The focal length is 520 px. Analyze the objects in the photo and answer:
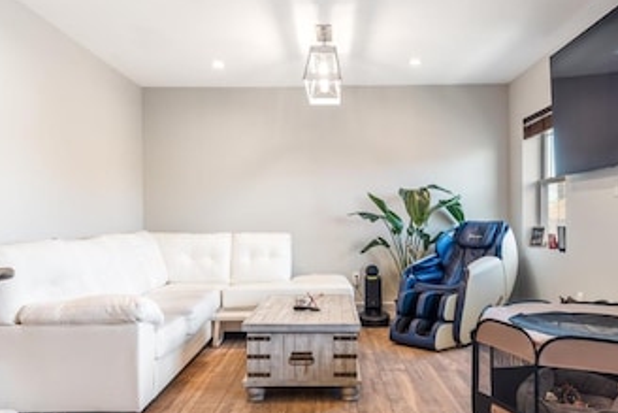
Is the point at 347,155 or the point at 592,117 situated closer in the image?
the point at 592,117

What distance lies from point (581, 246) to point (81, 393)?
133 inches

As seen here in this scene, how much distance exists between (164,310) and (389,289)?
8.64ft

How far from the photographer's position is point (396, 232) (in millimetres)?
5110

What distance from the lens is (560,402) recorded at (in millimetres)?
2083

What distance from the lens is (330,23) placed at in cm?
356

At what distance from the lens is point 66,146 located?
3834mm

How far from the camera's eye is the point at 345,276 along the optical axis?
5.37m

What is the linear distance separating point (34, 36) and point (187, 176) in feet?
7.34

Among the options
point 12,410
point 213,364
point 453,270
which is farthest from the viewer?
point 453,270

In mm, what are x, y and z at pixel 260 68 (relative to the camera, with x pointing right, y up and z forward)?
(-432, 1247, 4705)

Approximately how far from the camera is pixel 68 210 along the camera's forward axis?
3860 millimetres

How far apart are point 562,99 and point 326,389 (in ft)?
8.17

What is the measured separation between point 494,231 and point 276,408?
8.42ft

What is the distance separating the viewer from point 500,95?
533cm

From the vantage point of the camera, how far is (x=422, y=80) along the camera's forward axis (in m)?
5.15

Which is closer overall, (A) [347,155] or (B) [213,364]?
(B) [213,364]

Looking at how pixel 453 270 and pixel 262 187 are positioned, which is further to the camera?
pixel 262 187

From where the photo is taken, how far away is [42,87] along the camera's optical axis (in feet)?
11.5

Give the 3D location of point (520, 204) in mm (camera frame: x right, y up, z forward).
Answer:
(2065, 15, 4984)

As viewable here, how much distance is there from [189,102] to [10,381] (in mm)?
3422

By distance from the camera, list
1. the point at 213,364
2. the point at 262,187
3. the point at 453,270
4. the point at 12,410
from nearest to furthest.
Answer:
1. the point at 12,410
2. the point at 213,364
3. the point at 453,270
4. the point at 262,187

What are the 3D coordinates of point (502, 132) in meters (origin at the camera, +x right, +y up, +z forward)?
(2.00, 0.76, 5.32)
